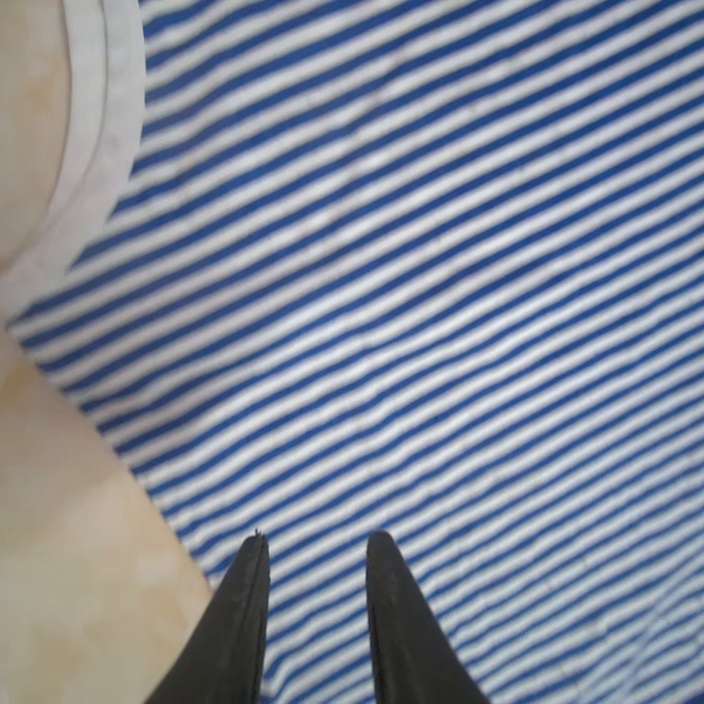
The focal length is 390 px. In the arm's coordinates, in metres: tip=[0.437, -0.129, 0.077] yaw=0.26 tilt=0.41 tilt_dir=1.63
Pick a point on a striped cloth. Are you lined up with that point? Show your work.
Striped cloth: at (466, 294)
Going straight down, the gripper lands at: (293, 462)
Error right in the image ≈ 0.073 m
Error up in the image ≈ 0.064 m
Image right, in the arm's axes = (cos(yaw), sin(yaw)) = (cos(0.26), sin(0.26)) = (0.966, 0.257)
Image up, in the arm's axes = (-sin(yaw), cos(yaw)) = (-0.257, 0.966)
Move = error right * image right + error up * image up = 0.073 * (0.966, 0.257) + 0.064 * (-0.257, 0.966) = (0.054, 0.081) m
New position = tip + move = (0.437, -0.129) + (0.054, 0.081) = (0.491, -0.048) m
Length of the move = sqrt(0.054^2 + 0.081^2) = 0.097 m
Lined up (within 0.02 m)? 0.097 >= 0.02, so no
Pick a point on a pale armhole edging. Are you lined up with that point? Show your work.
Pale armhole edging: at (114, 94)
Going straight down, the gripper lands at: (293, 462)
Error right in the image ≈ -0.064 m
Error up in the image ≈ 0.131 m
Image right, in the arm's axes = (cos(yaw), sin(yaw)) = (cos(0.26), sin(0.26)) = (0.966, 0.257)
Image up, in the arm's axes = (-sin(yaw), cos(yaw)) = (-0.257, 0.966)
Move = error right * image right + error up * image up = -0.064 * (0.966, 0.257) + 0.131 * (-0.257, 0.966) = (-0.095, 0.110) m
New position = tip + move = (0.437, -0.129) + (-0.095, 0.110) = (0.342, -0.019) m
Length of the move = sqrt((-0.095)^2 + 0.110^2) = 0.145 m
Lined up (within 0.02 m)? 0.145 >= 0.02, so no
